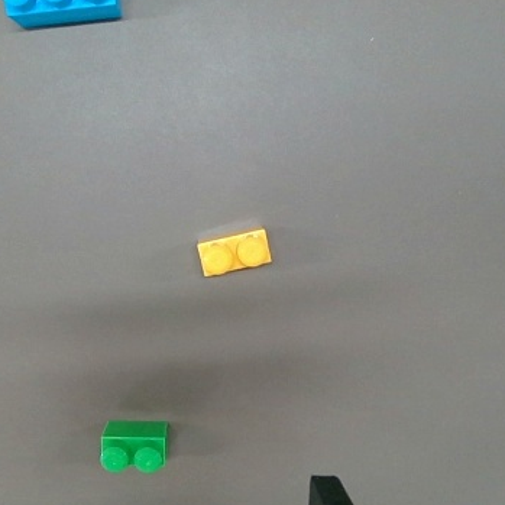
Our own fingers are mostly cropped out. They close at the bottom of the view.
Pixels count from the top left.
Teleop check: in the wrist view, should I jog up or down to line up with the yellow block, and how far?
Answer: Aligning the fingers with the yellow block, as seen in the wrist camera, takes a vertical move of 5.4 centimeters up.
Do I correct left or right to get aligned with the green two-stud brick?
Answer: Relative to my fingers, the green two-stud brick is on my left.
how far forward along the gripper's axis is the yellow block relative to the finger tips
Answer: Ignoring sideways offset, the yellow block is ahead of the fingertips along the gripper's pointing direction by 33.7 centimeters.
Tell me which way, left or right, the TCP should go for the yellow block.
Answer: The yellow block is positioned to the gripper's right.
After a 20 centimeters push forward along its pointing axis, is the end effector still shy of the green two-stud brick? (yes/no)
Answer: yes
